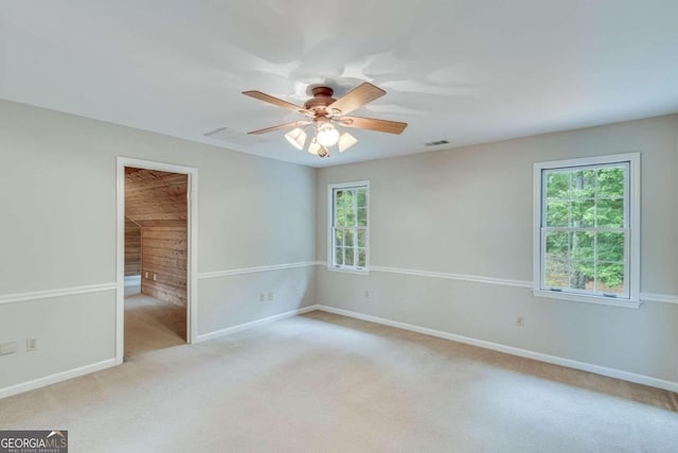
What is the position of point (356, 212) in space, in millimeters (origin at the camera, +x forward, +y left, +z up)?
(5375, -289, 228)

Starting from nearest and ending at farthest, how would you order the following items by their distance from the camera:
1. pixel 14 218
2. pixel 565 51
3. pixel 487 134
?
pixel 565 51, pixel 14 218, pixel 487 134

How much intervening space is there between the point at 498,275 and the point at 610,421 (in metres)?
1.72

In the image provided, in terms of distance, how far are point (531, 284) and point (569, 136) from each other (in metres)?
1.66

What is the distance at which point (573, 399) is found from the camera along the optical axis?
2.80 m

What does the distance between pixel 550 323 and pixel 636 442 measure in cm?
143

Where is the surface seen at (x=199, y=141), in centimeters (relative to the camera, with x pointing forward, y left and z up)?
(407, 175, 106)

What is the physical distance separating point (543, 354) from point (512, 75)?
3006mm

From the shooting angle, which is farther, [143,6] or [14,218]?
[14,218]

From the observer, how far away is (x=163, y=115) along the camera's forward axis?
3.11m

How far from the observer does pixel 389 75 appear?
225 centimetres

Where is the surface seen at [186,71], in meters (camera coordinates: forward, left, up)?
(2.21, 1.03, 1.05)

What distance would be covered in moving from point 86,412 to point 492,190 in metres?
4.52

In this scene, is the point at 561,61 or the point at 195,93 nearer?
the point at 561,61

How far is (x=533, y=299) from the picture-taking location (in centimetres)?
368

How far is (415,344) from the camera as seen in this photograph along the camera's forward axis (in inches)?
161

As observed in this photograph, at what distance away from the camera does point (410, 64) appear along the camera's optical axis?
2078 mm

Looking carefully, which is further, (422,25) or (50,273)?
(50,273)

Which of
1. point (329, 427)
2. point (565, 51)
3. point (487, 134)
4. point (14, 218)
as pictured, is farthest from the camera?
point (487, 134)

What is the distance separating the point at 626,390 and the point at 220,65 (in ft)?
14.1

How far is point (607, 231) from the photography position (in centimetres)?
330

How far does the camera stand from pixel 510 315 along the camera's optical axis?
3.84 meters

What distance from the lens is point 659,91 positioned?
97.3 inches
